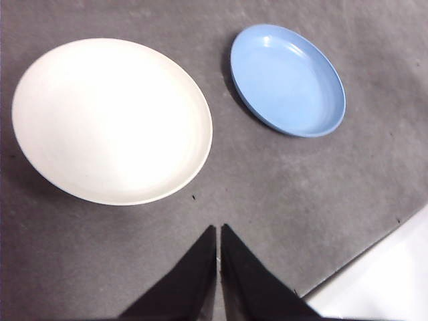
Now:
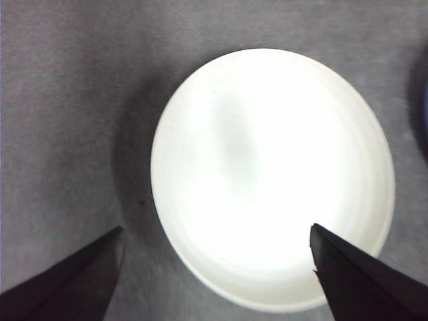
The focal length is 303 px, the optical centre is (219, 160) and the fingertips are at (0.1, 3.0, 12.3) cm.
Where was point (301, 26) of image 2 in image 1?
[133, 28]
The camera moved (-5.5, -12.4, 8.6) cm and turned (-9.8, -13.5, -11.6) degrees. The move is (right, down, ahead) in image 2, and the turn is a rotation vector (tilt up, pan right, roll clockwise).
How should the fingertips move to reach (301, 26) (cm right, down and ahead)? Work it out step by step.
In image 1: (133, 28)
Lens distortion: small
Corrected for the turn = (133, 28) rotated by (9.8, 13.5, 11.6) degrees = (237, -43)
Shift in y = -43 - 26 = -69 px
Pixels from centre = -43 - 160 = -203 px
Depth = (focal length * move down - pixels from centre * move ahead) / shift = (303 * (-12.4) - (-203) * 8.6) / (-69) = (-3757.2 - (-1745.8)) / (-69) = -2011.4 / (-69) = 29.2 cm
Right of the camera = (x - centre x) * depth / focal length = (301 - 219) * 29.2 / 303 = 7.9 cm
Down from the camera = (y - centre y) * depth / focal length = (26 - 160) * 29.2 / 303 = -12.9 cm
From the fingertips = (right, down, depth) - fingertips = (7.9, -12.9, 29.2) - (0.1, 3.0, 12.3) = (7.8, -15.9, 16.9) cm
If I closed now, would that point be between the fingertips? no
